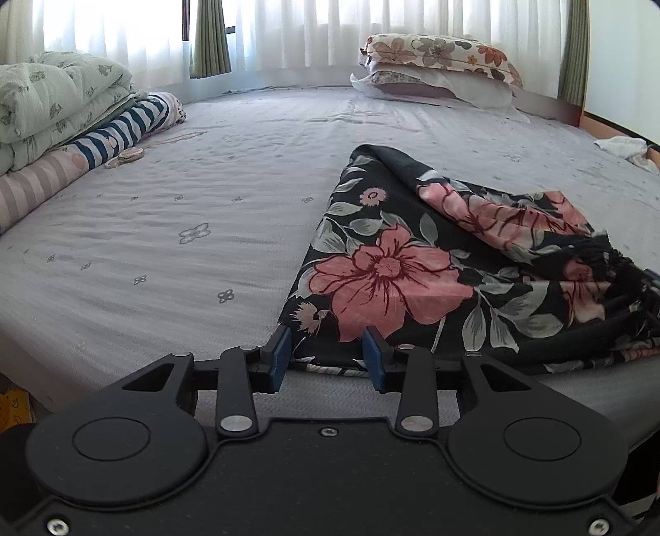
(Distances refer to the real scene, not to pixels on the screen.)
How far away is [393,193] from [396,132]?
39.8 cm

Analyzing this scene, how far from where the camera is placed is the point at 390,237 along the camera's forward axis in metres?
0.234

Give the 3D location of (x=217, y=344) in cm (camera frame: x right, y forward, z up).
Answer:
(-6.8, 17.3, -5.2)

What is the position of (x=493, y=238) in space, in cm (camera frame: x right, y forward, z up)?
(13.3, 22.4, 1.6)

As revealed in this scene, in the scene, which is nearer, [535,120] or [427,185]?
[427,185]

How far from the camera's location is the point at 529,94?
138.6 cm

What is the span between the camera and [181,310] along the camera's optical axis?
0.194 meters

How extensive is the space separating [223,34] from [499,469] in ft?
6.456

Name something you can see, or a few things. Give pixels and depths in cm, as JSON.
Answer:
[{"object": "floral pants", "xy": [388, 264], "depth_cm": 20.9}]

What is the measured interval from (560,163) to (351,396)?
73.0 centimetres

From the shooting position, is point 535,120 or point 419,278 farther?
point 535,120

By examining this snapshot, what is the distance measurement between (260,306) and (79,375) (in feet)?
0.458

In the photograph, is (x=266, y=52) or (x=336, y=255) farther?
(x=266, y=52)

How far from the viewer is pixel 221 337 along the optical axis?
177mm

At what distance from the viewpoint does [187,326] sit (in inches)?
7.21

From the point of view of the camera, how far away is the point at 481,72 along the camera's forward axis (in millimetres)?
1029

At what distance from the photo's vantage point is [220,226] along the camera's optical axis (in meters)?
0.288

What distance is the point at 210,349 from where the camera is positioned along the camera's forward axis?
0.169m
